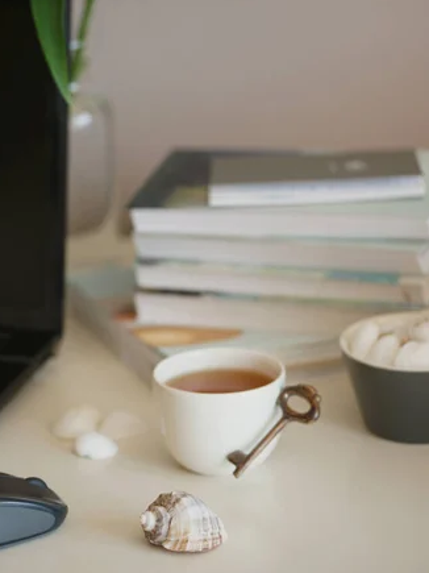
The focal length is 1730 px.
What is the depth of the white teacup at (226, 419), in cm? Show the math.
Opposite edges: (156, 408), (320, 408)
Real size ≈ 9.6 cm
Size in the image = 320 - 156 = 164 px
Distance from the camera = focal length * real size / size in the image = 1730 * 9.6 / 164 = 101.3 cm
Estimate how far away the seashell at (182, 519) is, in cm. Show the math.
Opposite edges: (140, 524), (223, 525)
Real size ≈ 4.5 cm
Size in the image = sqrt((223 - 140)^2 + (525 - 524)^2) = 83 px
Distance from the camera = focal length * real size / size in the image = 1730 * 4.5 / 83 = 93.8 cm
